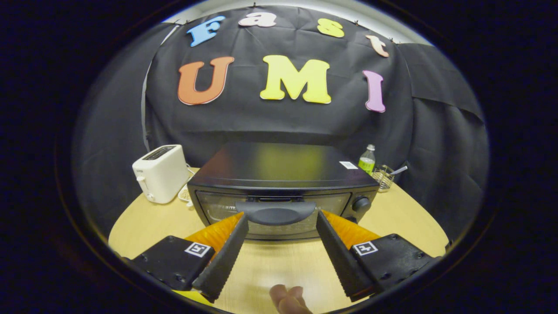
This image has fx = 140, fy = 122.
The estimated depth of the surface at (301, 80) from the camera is 56.0 centimetres.
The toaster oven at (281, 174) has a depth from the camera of 21.6 centimetres.
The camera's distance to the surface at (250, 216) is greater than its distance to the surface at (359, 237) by 6.6 centimetres.
